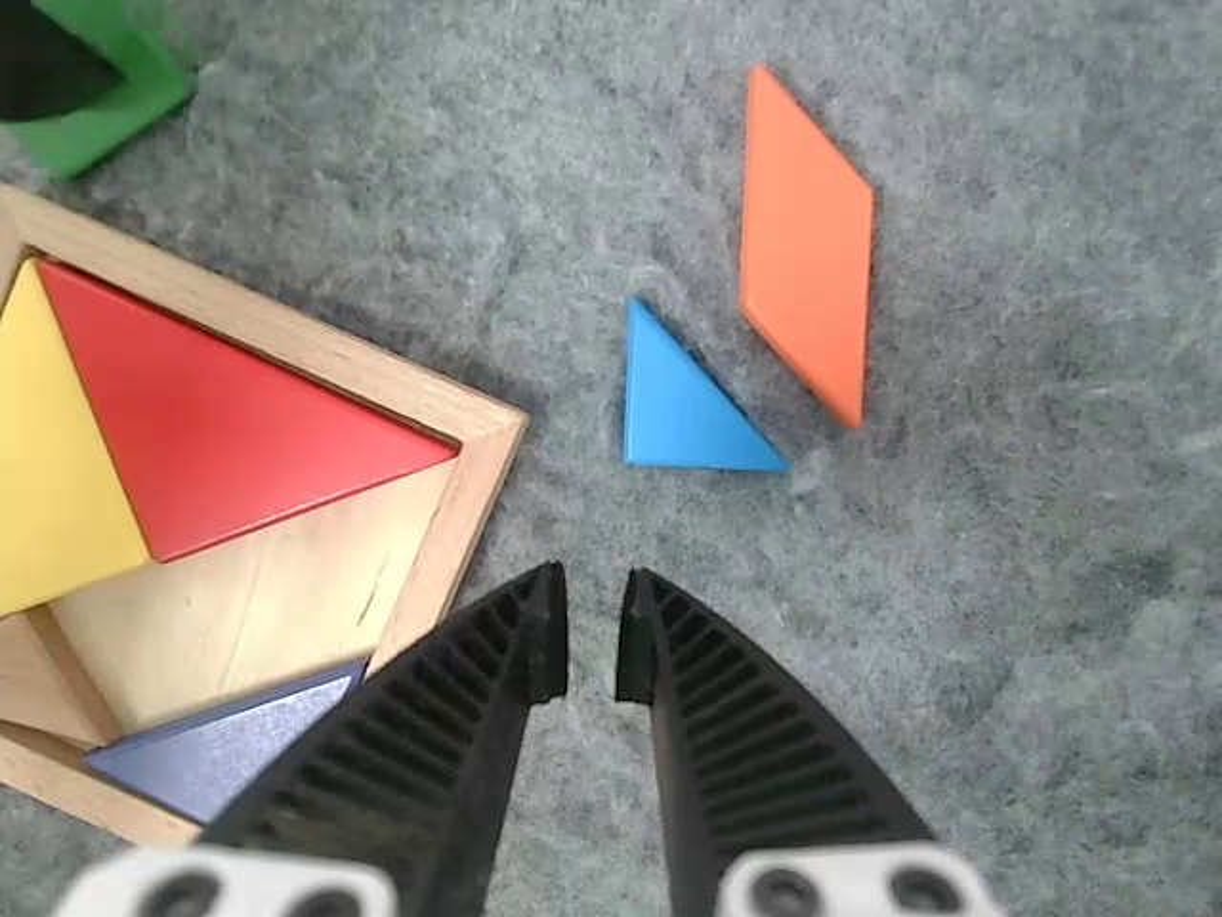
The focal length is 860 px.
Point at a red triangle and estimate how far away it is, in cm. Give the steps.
Position in the image: (226, 444)
Edges: (154, 555), (248, 354)
Size in pixels = sqrt((248 - 154)^2 + (555 - 354)^2) = 222 px
Physical size: about 4.7 cm
Depth = focal length * physical size / size in pixels = 860 * 4.7 / 222 = 18.2 cm
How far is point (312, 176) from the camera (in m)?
0.18
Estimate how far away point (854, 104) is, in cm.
17.9
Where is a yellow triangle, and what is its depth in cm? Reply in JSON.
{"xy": [69, 533], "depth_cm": 17.9}
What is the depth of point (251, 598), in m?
0.19
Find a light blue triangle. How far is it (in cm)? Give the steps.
Position in the image: (680, 421)
Edges: (626, 460), (713, 380)
Size in pixels = sqrt((713 - 626)^2 + (460 - 380)^2) = 118 px
Physical size: about 2.4 cm
Depth = focal length * physical size / size in pixels = 860 * 2.4 / 118 = 17.5 cm
